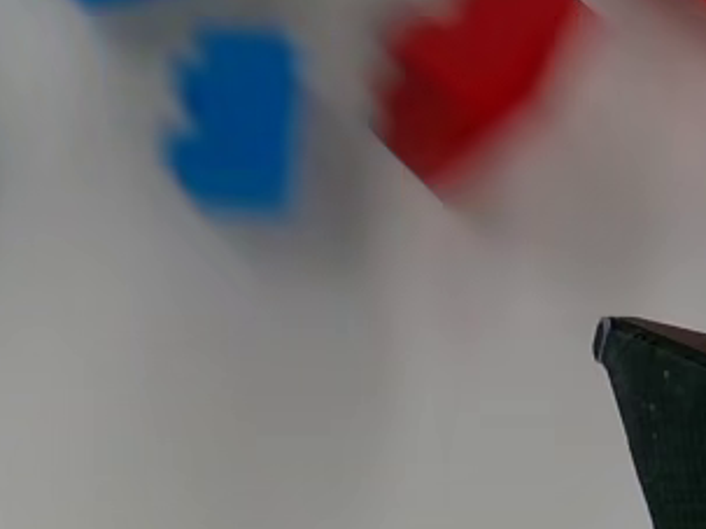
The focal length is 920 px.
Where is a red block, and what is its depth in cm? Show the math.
Pixel: (476, 66)
Opposite edges: (428, 19), (519, 110)
Span in pixels = sqrt((519 - 428)**2 + (110 - 19)**2) = 129 px
Real span ~ 2.3 cm
Distance = focal length * real span / span in pixels = 920 * 2.3 / 129 = 16.4 cm
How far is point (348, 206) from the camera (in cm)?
19.0
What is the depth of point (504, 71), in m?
0.16
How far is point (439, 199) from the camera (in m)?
0.19
